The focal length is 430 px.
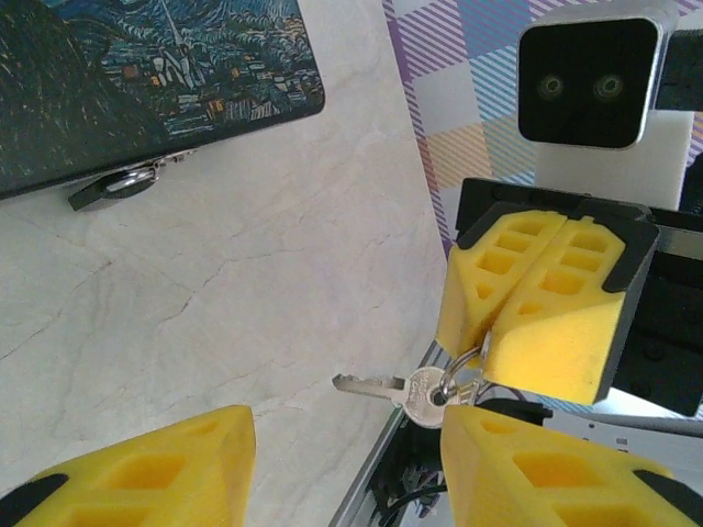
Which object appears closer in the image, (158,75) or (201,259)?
(158,75)

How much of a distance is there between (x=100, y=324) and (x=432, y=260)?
18.67 inches

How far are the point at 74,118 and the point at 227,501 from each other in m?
0.133

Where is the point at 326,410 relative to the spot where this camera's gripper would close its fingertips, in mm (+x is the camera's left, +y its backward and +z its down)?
(17, -290, 94)

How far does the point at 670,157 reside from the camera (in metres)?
0.148

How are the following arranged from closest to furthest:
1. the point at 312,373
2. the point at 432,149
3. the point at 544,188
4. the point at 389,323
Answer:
the point at 544,188
the point at 312,373
the point at 389,323
the point at 432,149

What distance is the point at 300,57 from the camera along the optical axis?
0.252 m

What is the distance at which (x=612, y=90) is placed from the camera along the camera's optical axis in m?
0.139

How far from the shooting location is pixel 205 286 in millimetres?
286

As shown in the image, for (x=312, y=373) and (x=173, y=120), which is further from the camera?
(x=312, y=373)

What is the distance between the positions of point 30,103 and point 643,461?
0.177m

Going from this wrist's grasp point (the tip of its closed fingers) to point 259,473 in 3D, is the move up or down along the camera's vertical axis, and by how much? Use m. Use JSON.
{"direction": "down", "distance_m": 0.116}

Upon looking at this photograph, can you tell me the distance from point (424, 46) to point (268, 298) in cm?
49.0

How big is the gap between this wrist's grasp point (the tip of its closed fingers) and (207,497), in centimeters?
3.6

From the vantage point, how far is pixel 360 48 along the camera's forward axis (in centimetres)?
50.1

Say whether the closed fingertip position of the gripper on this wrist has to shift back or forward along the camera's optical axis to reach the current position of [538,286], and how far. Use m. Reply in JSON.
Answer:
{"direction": "forward", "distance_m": 0.026}

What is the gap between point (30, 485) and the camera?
0.198 feet

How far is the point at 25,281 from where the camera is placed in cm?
19.9

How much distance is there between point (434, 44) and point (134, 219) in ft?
1.773

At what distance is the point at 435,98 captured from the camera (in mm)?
654

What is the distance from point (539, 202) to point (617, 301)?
0.066 meters

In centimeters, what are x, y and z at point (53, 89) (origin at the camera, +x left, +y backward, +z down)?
(9.4, -13.8, -5.7)

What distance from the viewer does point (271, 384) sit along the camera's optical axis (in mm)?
329

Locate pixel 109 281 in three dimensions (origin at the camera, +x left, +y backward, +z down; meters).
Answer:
(0.128, -0.232, 0.009)

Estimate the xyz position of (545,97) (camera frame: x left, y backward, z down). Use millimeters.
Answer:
(-71, -153, -60)

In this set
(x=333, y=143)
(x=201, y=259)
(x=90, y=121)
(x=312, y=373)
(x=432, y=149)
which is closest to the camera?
(x=90, y=121)
